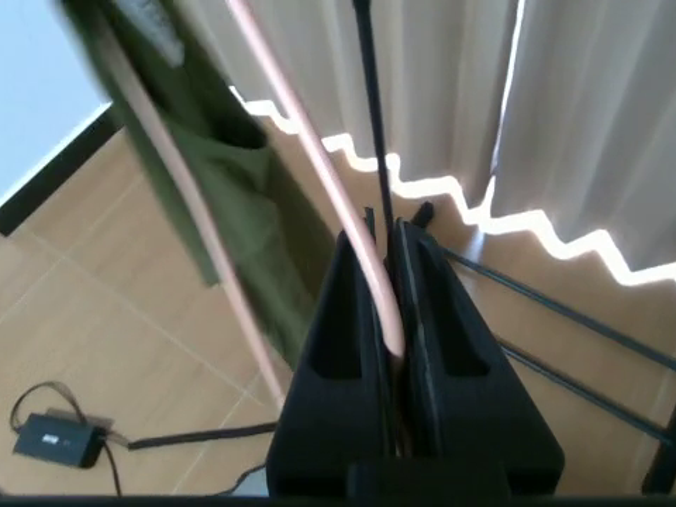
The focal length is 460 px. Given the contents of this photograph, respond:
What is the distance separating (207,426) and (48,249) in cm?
79.9

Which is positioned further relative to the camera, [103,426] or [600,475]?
[103,426]

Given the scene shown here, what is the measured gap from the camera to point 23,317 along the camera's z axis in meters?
1.35

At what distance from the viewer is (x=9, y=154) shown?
150.8 centimetres

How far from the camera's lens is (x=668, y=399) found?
2.997ft

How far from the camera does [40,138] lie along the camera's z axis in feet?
5.16

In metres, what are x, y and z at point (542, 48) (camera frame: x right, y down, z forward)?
(0.344, -0.343, 0.758)

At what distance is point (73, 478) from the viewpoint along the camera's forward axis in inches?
43.27

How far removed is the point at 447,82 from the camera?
3.015 feet

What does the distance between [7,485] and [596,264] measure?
1.53m

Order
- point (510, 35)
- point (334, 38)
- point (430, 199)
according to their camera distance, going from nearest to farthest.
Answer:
point (510, 35)
point (334, 38)
point (430, 199)

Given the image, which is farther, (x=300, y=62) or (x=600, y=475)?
(x=300, y=62)

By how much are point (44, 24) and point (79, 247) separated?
2.327ft

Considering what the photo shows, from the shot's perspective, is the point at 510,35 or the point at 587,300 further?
the point at 587,300

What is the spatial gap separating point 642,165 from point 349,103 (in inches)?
25.09

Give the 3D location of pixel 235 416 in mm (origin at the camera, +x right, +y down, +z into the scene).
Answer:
(-239, 385, 1093)

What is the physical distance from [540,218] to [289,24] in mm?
746

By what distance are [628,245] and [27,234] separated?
5.648 feet

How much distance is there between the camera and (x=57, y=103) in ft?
5.20

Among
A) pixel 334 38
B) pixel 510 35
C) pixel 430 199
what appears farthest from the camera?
pixel 430 199

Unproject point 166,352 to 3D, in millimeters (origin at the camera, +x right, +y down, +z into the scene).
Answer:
(-441, 258, 1205)

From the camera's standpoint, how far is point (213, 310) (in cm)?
123.3

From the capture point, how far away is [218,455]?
1061mm
